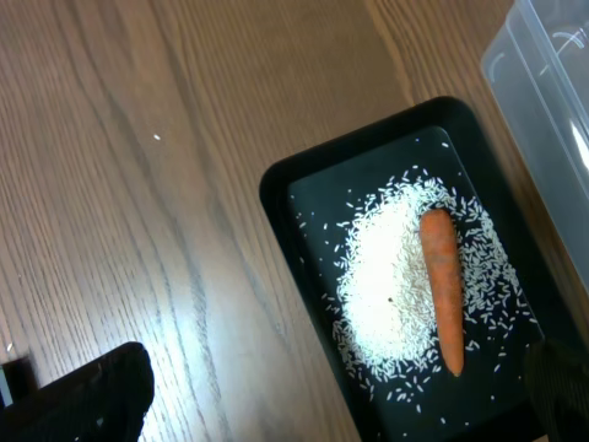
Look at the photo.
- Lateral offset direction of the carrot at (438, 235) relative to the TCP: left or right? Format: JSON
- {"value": "right"}
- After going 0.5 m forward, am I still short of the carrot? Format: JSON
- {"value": false}
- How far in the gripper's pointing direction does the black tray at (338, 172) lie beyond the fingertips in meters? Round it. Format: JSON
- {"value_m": 0.27}
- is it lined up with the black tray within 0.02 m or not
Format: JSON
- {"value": false}
